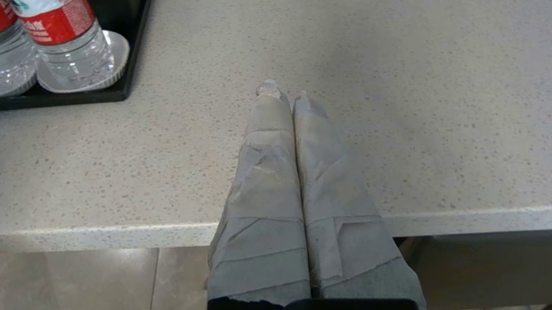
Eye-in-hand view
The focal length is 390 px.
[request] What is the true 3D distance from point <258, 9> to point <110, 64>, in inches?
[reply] Close to 6.8 in.
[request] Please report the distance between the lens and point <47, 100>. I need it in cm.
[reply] 34.0 cm.
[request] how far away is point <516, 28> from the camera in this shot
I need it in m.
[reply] I'd estimate 0.408 m.
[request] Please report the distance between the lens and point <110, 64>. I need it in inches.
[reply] I'd say 14.5 in.
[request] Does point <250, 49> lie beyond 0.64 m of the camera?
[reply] no
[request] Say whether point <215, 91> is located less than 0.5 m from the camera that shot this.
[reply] yes
